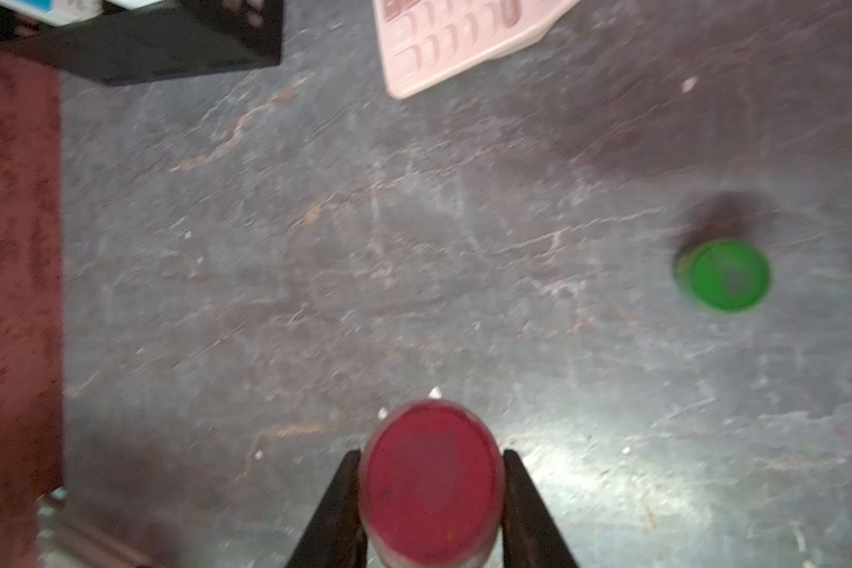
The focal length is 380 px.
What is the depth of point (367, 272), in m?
0.295
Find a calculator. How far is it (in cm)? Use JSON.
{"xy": [474, 4], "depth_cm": 23.2}
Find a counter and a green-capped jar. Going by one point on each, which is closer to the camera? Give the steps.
Counter: at (427, 225), depth ~ 27.4 cm
Green-capped jar: at (727, 277), depth ~ 17.6 cm
Depths: 17.6 < 27.4
Closer to the camera: green-capped jar
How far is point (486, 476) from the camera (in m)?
0.080
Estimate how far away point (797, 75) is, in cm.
19.1
